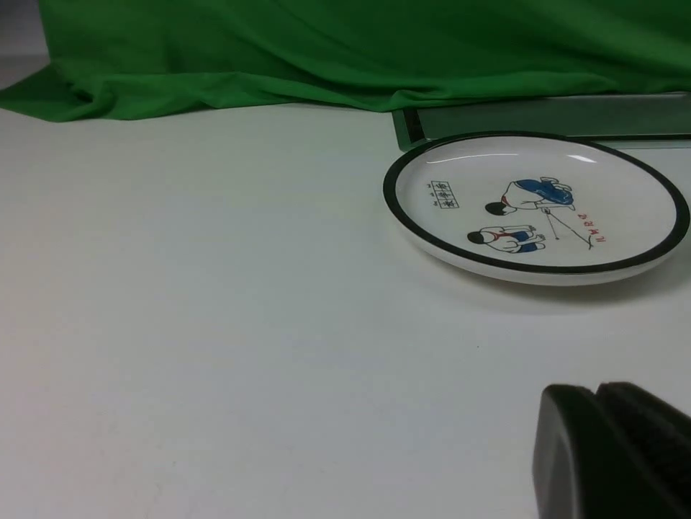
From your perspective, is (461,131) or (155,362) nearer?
(155,362)

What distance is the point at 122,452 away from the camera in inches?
11.17

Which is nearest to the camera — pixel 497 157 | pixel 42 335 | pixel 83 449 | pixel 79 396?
pixel 83 449

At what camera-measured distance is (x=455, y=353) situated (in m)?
0.33

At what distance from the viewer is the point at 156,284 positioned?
386 mm

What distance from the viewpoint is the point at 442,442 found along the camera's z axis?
0.29 m

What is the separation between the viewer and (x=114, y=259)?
0.41 m

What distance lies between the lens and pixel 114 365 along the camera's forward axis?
0.33 meters

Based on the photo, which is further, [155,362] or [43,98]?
[43,98]

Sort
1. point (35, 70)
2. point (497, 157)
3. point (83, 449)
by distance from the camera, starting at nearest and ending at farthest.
point (83, 449), point (497, 157), point (35, 70)

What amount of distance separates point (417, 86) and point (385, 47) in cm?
4.6

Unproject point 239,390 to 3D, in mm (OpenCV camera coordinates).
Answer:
(-51, 63, 313)

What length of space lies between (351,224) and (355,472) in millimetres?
202

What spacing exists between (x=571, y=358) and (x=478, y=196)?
161 mm

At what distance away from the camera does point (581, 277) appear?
1.153 feet

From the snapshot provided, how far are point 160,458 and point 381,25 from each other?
1.451ft

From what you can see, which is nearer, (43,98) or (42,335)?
(42,335)

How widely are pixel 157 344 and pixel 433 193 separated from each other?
0.719ft

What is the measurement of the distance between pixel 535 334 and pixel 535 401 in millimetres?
49

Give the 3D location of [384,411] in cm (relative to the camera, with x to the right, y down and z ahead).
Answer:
(1.8, 7.1, 30.1)

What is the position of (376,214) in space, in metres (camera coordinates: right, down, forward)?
(0.022, -0.031, 0.451)

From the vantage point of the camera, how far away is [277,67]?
614 mm

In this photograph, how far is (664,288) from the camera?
0.38m
